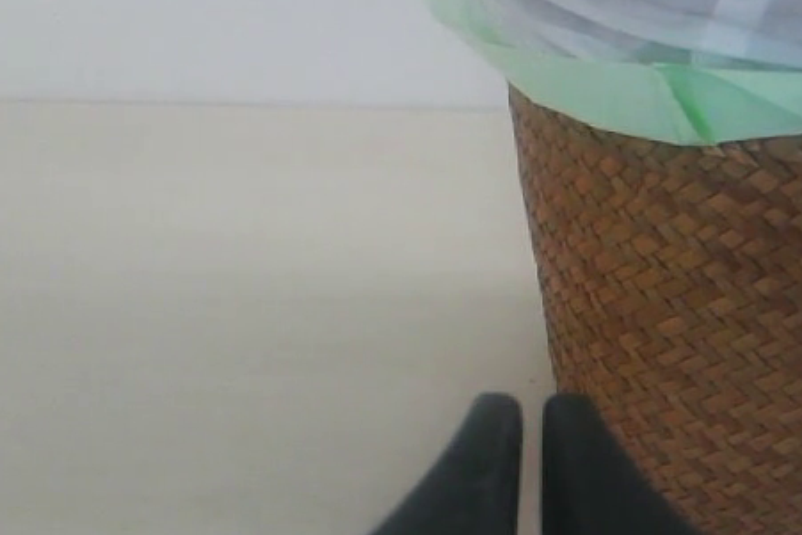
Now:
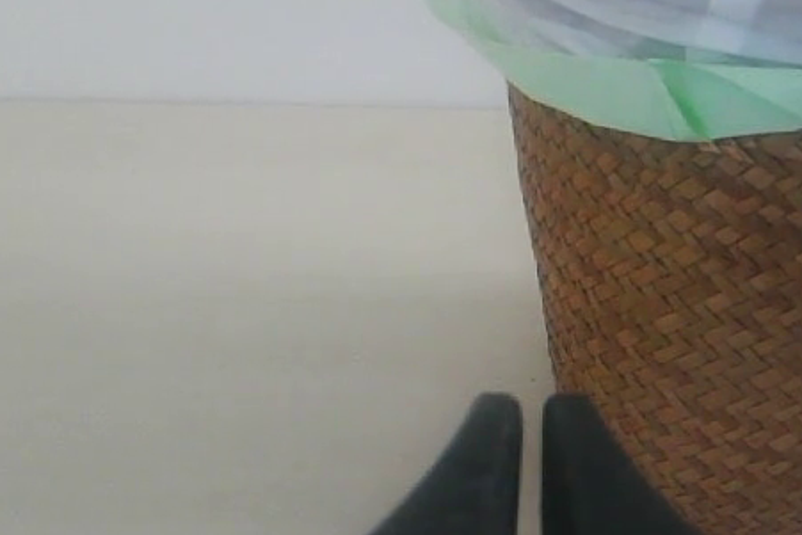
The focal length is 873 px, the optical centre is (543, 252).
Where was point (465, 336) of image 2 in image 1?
[464, 339]
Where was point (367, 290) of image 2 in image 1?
[365, 293]
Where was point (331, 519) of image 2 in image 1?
[332, 524]
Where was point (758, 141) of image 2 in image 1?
[763, 144]
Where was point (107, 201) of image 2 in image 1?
[102, 205]
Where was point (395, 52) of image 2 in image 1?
[391, 53]
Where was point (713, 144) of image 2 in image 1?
[718, 148]
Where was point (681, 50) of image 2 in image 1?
[687, 54]
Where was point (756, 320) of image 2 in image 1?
[760, 324]
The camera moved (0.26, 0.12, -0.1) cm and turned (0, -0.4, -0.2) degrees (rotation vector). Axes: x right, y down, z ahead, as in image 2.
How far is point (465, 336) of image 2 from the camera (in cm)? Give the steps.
Match in image 1: (464, 339)
Lens distortion: small
With the camera's turn undone = (464, 339) rotated by (0, 0.4, 0.2) degrees = (470, 339)
Disparity in x = 470 − 465 = 5 px, too small to triangulate
Estimated depth ≈ 45.0 cm
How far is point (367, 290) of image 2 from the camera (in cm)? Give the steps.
Match in image 1: (365, 293)
Lens distortion: small
With the camera's turn undone = (365, 293) rotated by (0, 0.4, 0.2) degrees = (371, 292)
Disparity in x = 371 − 367 = 4 px, too small to triangulate
Estimated depth ≈ 48.5 cm
